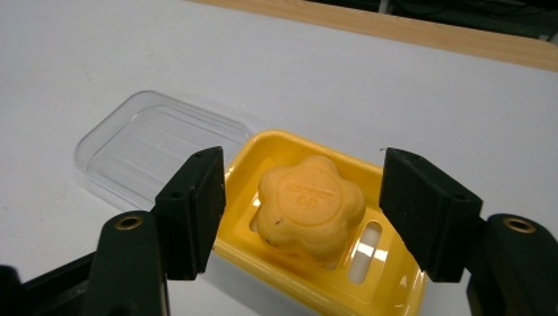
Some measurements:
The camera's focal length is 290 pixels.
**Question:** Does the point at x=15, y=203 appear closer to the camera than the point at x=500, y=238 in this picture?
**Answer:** No

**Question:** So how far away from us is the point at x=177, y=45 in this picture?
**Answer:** 338 mm

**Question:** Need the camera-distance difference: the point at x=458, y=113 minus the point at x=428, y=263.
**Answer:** 174 mm

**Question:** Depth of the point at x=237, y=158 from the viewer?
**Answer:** 192 mm

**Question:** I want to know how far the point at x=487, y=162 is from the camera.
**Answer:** 219 mm

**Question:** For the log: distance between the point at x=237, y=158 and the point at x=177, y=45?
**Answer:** 219 mm

